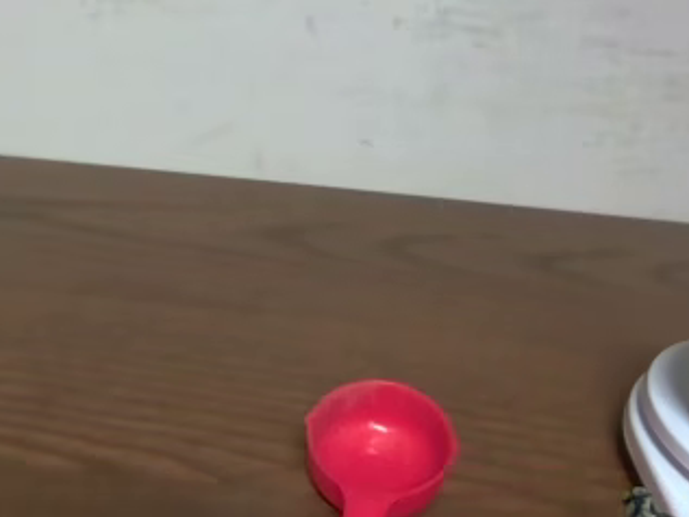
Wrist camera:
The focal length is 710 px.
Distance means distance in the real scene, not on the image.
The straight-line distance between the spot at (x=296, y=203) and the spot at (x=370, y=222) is 0.06m.
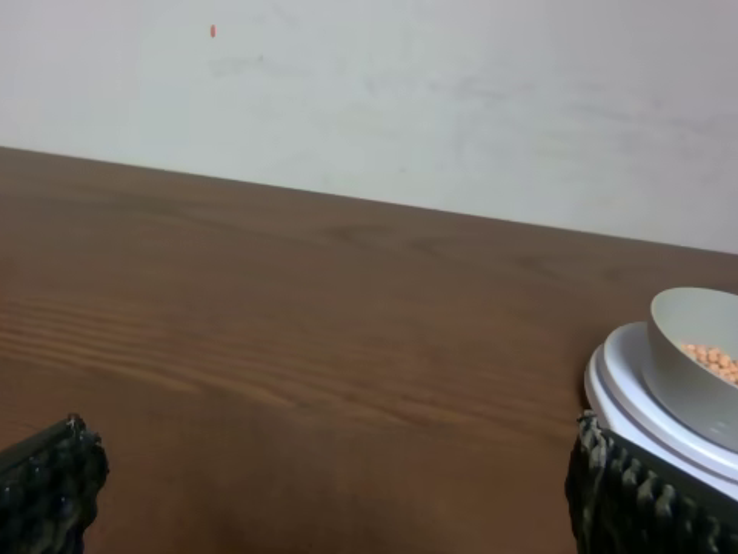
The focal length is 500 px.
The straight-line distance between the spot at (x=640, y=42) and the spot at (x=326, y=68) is 0.32m.
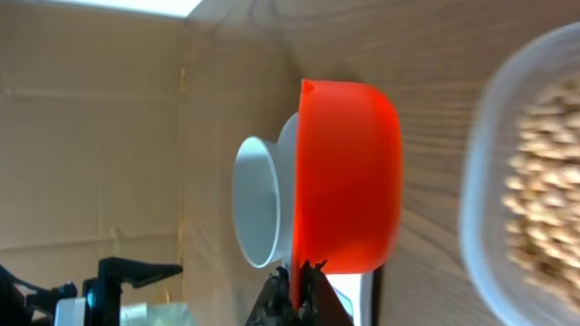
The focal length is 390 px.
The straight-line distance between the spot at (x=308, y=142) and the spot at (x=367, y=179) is 0.02m.
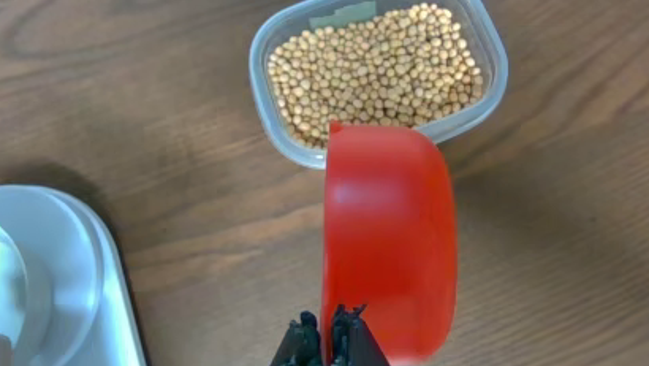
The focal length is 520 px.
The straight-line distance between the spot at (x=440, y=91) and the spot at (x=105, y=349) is 0.29m.
